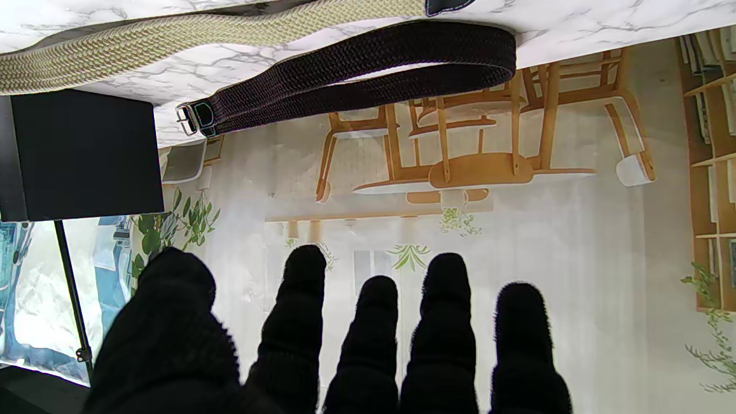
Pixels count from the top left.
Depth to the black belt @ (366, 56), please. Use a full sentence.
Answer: The black belt @ (366, 56) sits 31.5 centimetres from the camera.
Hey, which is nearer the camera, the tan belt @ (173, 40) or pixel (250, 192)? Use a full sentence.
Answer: Comparing the tan belt @ (173, 40) with pixel (250, 192), the nearer to the camera is the tan belt @ (173, 40).
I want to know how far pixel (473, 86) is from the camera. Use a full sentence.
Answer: Pixel (473, 86) is at a depth of 37.4 centimetres.
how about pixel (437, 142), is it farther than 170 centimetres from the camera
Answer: nope
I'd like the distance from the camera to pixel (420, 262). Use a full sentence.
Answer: Seen from the camera, pixel (420, 262) lies at a depth of 66.4 centimetres.
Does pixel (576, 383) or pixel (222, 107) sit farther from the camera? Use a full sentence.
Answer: Comparing pixel (576, 383) with pixel (222, 107), the object at greater depth is pixel (576, 383).
